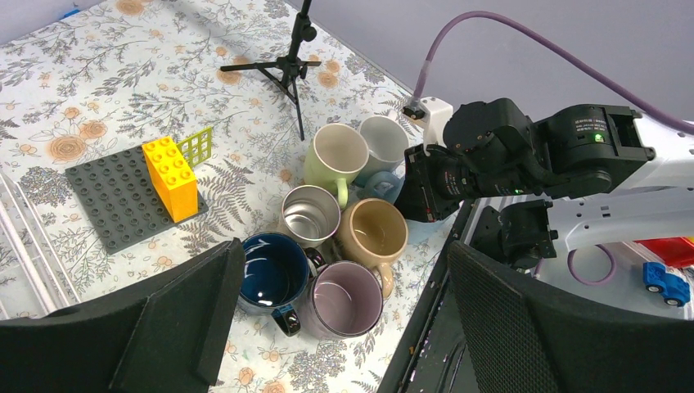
closer to camera (the point at [578, 87] vs the point at [272, 258]): The point at [272, 258].
the point at [106, 219] camera distance: 434 millimeters.
camera range to the point at [150, 237]: 448 millimeters.
